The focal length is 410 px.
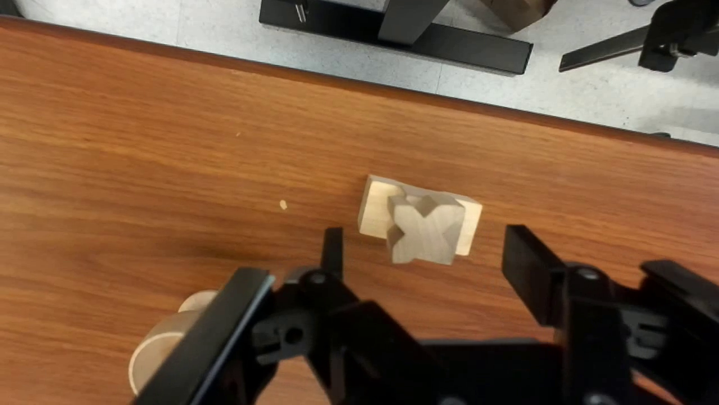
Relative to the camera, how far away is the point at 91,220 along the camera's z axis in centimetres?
24.7

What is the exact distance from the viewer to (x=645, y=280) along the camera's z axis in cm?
12.1

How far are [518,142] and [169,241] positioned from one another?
217mm

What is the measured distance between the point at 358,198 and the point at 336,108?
0.054m

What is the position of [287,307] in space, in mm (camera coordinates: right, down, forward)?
(-20, 29, 115)

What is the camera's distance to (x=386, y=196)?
0.215 meters

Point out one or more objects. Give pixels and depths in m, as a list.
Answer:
- flowery block (428, 232): 0.191 m

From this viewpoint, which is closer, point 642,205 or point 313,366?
point 313,366

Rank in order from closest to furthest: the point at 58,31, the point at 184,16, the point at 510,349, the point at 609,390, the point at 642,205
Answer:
the point at 609,390 → the point at 510,349 → the point at 58,31 → the point at 642,205 → the point at 184,16

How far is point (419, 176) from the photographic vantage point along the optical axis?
24.5 cm

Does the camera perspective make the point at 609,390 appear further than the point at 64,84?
No

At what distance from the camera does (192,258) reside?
25.1cm

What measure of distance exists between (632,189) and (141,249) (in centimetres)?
29.9

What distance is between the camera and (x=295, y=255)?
0.251 meters

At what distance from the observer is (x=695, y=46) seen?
253 mm

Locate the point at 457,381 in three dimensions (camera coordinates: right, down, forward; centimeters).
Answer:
(1.9, 3.5, 8.1)

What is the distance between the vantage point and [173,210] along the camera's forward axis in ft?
0.806

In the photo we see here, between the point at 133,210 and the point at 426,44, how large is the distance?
828 mm
